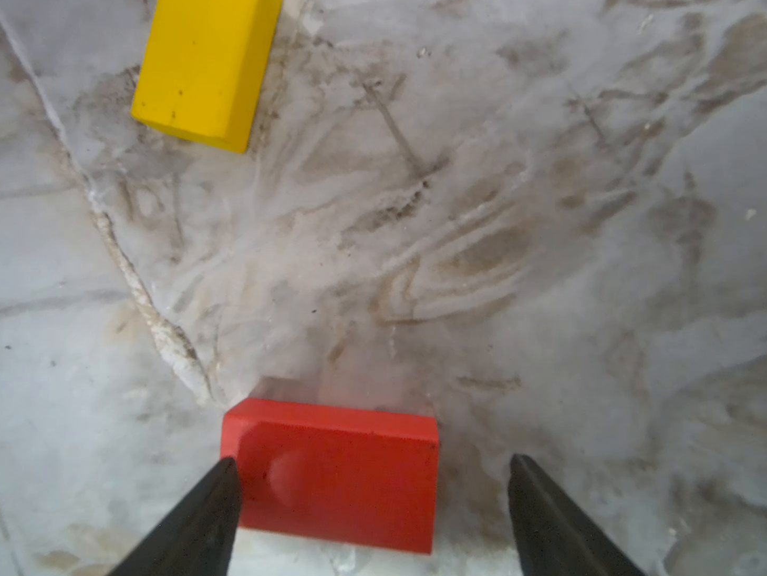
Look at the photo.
The short red block at pixel column 338, row 486 is to the right of the end effector, true?

no

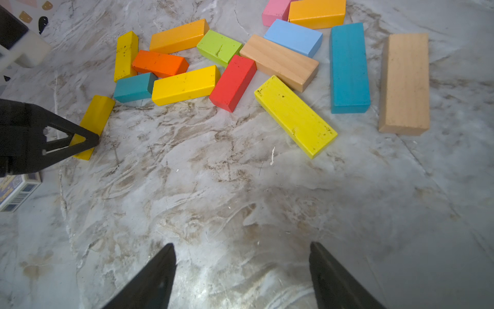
The long yellow block is to the right of the end effector, true?

yes

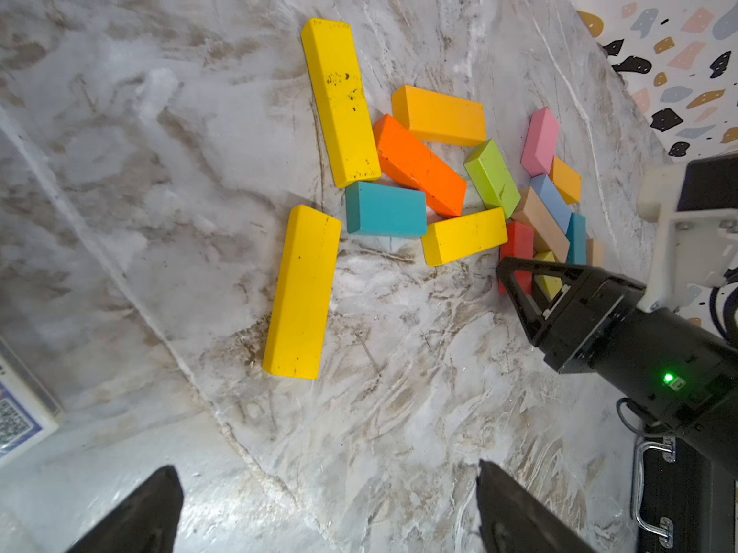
The lone yellow block at pixel column 300, row 292 is to the right of the end effector, true?

no

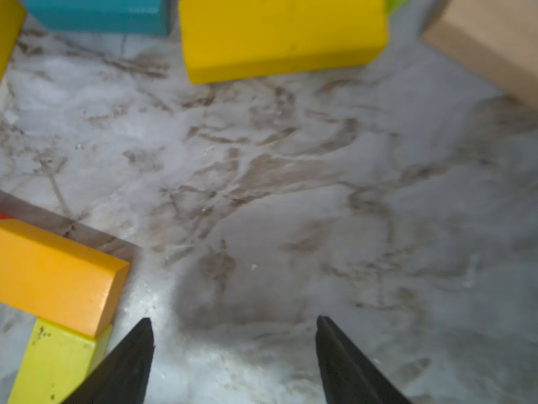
The orange bar at pixel column 47, row 272 is to the right of the end effector, true?

no

